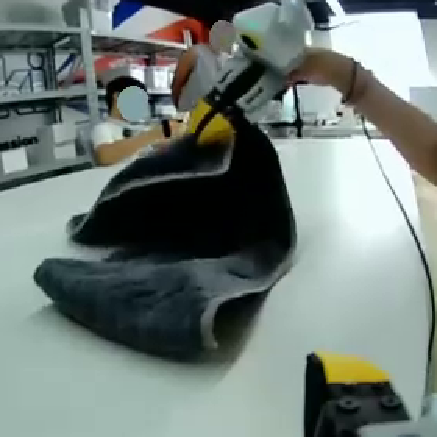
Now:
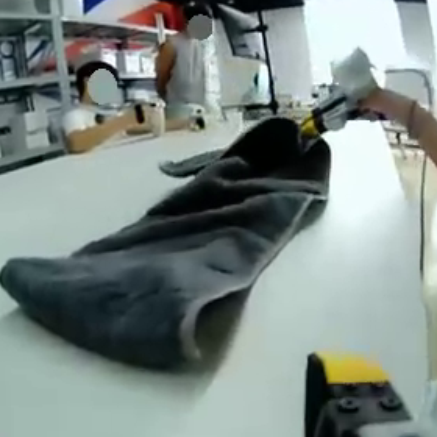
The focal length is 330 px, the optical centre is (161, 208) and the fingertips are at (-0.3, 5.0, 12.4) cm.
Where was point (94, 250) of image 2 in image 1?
[124, 254]
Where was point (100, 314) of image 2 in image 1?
[127, 309]
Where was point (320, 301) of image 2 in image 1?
[330, 304]
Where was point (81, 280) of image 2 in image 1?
[112, 279]
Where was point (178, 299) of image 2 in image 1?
[199, 297]
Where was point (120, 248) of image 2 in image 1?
[148, 252]
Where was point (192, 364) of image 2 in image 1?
[210, 354]
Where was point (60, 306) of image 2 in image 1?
[93, 302]
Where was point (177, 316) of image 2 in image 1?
[197, 311]
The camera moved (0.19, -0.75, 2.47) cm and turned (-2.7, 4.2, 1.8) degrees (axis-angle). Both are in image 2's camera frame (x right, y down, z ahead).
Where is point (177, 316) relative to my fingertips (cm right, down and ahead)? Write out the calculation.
Same point in image 1: (197, 311)
Lens distortion: small
Corrected for the turn = (197, 311) rotated by (2.7, -4.2, -1.8) degrees = (175, 293)
Shift in y = 293 - 316 = -23 px
Pixels from centre = 293 - 208 = 85 px
Depth = (focal length * move down - pixels from centre * move ahead) / shift = (330 * (-0.75) - 85 * 2.47) / (-23) = (-247.5 - 209.95) / (-23) = -457.45 / (-23) = 19.9 cm
Right of the camera: about 1.0 cm
Down from the camera: about 6.8 cm
Offset = (right, down, depth) - fingertips = (1.0, 6.8, 19.9) - (-0.3, 5.0, 12.4) = (1.3, 1.8, 7.5) cm
Between the fingers? no
